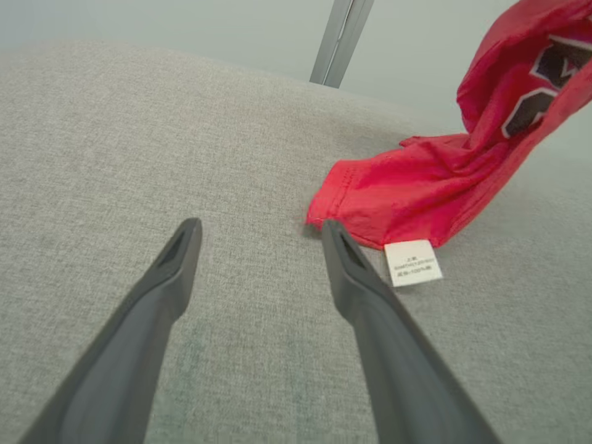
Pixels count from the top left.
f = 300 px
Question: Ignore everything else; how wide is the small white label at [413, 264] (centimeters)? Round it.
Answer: About 3 cm.

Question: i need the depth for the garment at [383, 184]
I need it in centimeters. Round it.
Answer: About 21 cm from the camera.

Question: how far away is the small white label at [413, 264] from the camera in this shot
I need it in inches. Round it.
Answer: About 7 in from the camera.

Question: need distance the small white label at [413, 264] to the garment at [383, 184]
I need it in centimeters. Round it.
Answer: Close to 6 cm.

